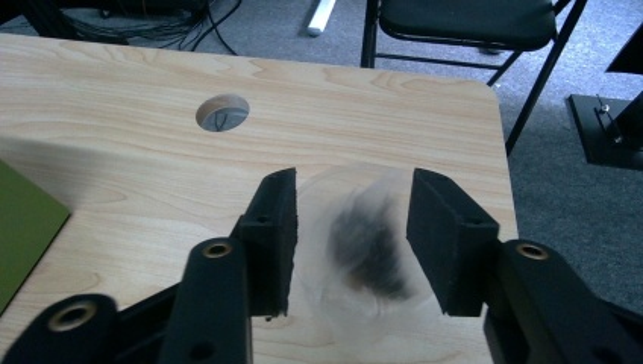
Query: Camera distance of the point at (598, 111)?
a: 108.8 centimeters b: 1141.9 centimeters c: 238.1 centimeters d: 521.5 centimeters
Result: a
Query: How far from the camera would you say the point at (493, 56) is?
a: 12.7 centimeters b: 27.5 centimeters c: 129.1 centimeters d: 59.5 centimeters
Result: c
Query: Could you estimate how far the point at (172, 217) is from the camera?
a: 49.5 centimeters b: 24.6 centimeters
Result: b
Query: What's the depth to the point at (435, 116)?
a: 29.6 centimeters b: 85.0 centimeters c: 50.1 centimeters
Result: a
